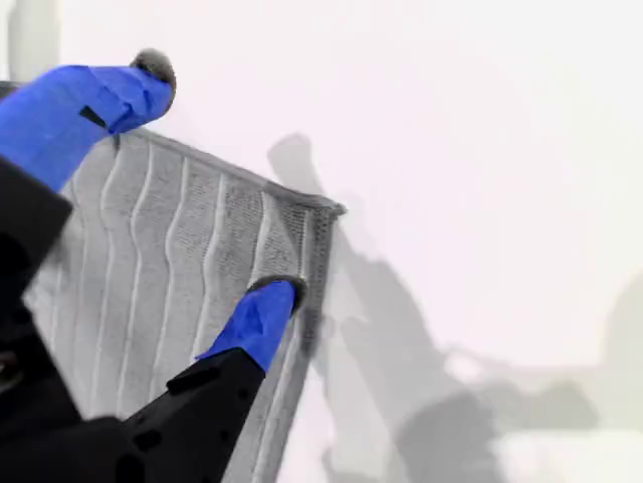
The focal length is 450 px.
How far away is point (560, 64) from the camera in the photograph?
0.125 m

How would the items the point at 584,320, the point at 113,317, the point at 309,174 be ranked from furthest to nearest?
the point at 113,317 → the point at 309,174 → the point at 584,320

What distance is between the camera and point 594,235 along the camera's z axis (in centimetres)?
12.4

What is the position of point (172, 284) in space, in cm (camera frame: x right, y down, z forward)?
(-7.5, 2.2, 22.4)

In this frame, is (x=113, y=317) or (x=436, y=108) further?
(x=113, y=317)

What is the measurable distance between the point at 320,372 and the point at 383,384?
0.028 m

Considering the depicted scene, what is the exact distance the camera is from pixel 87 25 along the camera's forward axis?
243 mm

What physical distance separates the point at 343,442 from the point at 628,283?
0.115 meters

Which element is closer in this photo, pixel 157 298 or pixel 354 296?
pixel 354 296

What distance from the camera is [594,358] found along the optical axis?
0.415 ft

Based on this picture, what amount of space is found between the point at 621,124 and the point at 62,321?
1.044 feet

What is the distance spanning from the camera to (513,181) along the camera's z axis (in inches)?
5.28

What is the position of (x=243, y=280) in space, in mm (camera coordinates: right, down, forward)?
(-35, 17, 197)

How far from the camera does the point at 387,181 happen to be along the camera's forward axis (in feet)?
0.513

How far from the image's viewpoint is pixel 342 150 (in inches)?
6.51

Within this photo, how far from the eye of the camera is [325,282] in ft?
0.575

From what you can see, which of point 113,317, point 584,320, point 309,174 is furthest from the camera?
point 113,317

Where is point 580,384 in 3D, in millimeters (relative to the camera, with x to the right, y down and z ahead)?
(72, 41, 129)

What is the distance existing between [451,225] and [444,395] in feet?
0.186

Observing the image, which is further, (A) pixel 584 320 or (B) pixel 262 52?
(B) pixel 262 52

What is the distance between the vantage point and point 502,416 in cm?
14.2

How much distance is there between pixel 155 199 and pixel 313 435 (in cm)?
13.3

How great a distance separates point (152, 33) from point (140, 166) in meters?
0.063
